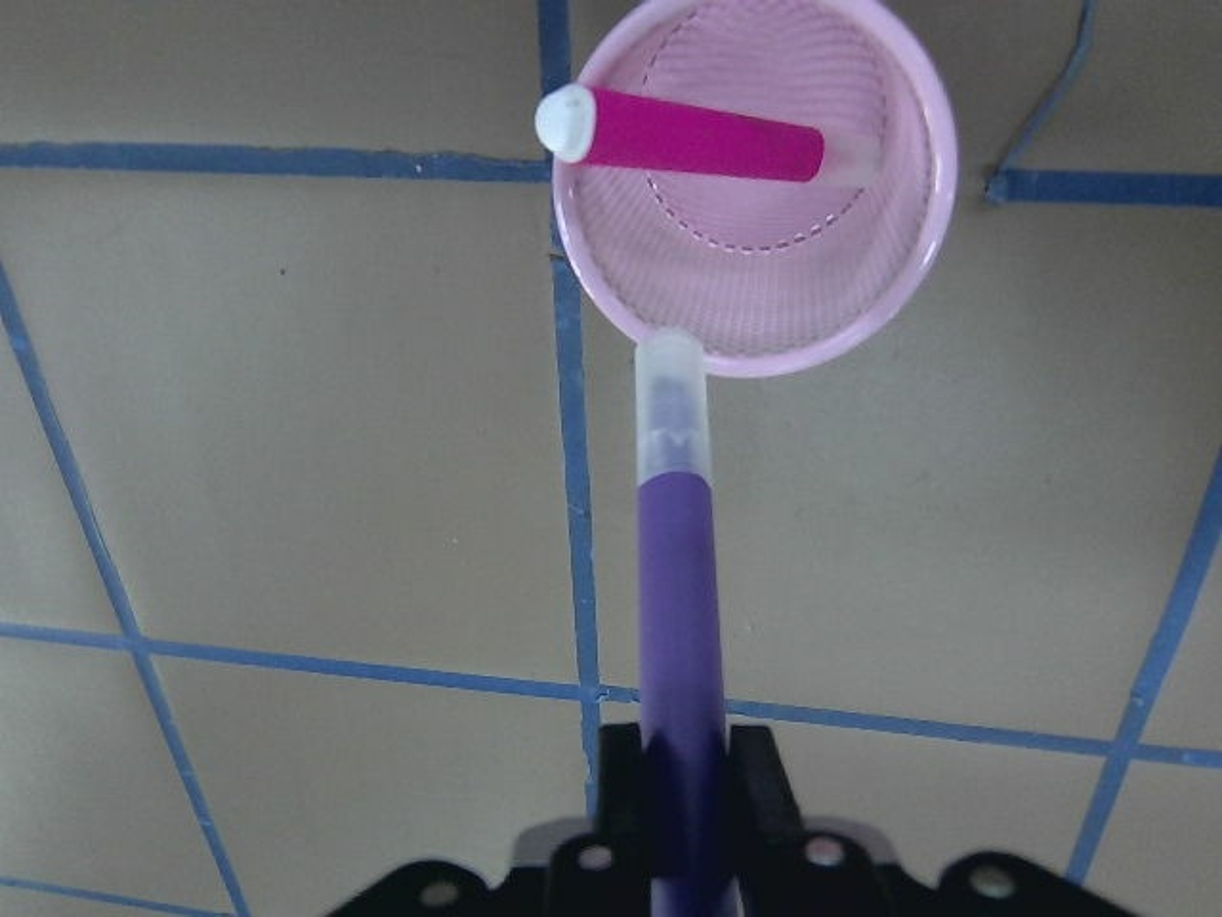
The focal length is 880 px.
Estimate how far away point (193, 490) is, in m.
0.384
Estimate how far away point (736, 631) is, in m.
0.374
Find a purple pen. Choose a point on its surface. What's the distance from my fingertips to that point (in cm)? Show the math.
Where the fingertips would meet: pixel (684, 778), depth ≈ 16.0 cm
Purple pen: pixel (673, 575), depth ≈ 16.6 cm
Ahead = object depth - fingertip depth = 16.6 - 16.0 = 0.6 cm
Right of the fingertips ≈ -0.2 cm
Down from the fingertips ≈ -3.6 cm
Total distance = √(ahead² + right² + down²) = √(0.6² + (-0.2)² + (-3.6)²) = 3.7 cm
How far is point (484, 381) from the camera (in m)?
0.332
